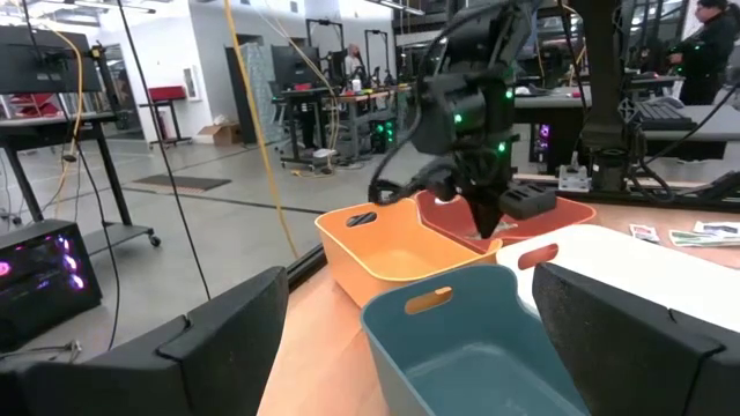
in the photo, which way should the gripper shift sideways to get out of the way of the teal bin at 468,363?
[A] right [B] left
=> B
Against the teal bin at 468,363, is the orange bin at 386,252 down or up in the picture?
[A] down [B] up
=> B
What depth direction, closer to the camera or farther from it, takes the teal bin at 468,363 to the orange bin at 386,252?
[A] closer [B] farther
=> B
